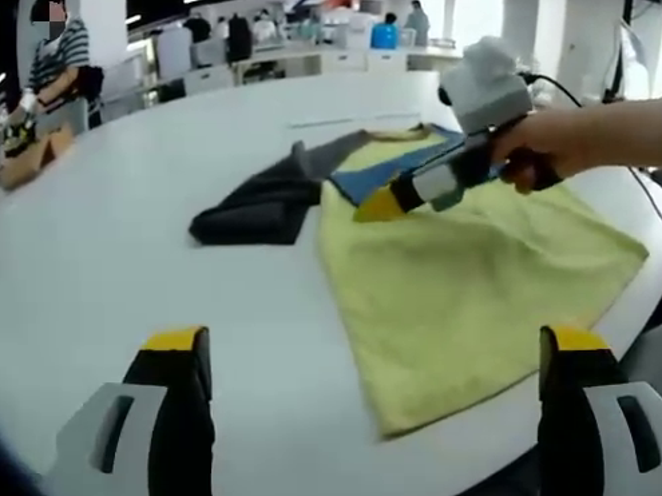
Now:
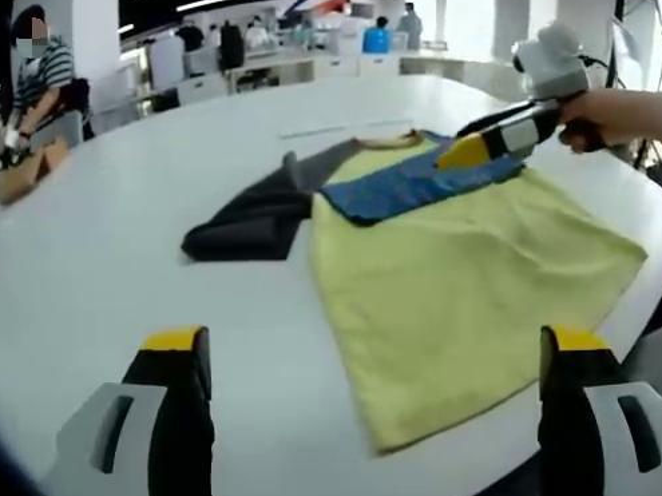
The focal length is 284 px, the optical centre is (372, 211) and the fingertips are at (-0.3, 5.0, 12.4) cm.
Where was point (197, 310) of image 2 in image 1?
[203, 296]
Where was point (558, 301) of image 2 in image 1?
[561, 293]
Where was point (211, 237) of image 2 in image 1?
[219, 221]
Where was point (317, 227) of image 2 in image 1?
[326, 214]
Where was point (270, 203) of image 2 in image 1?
[279, 189]
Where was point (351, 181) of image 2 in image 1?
[359, 170]
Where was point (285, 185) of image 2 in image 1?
[294, 172]
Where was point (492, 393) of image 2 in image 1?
[497, 380]
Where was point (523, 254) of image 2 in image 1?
[528, 246]
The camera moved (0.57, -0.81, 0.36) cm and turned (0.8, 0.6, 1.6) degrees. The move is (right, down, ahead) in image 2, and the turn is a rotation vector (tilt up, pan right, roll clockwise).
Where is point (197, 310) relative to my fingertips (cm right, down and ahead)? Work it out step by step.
Same point in image 1: (203, 296)
Lens distortion: too large to triangulate
Depth ≈ 20.3 cm
Right of the camera ≈ -15.4 cm
Down from the camera ≈ 8.7 cm
Offset = (right, down, depth) − fingertips = (-15.4, 8.7, 20.3) − (-0.3, 5.0, 12.4) = (-15.1, 3.7, 7.9) cm
Would closing now pinch that exact spot? no
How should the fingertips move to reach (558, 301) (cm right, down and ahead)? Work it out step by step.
Same point in image 1: (561, 293)
Lens distortion: too large to triangulate
Depth ≈ 20.6 cm
Right of the camera ≈ 16.6 cm
Down from the camera ≈ 8.1 cm
Offset = (right, down, depth) − fingertips = (16.6, 8.1, 20.6) − (-0.3, 5.0, 12.4) = (16.9, 3.1, 8.2) cm
Would closing now pinch that exact spot? no
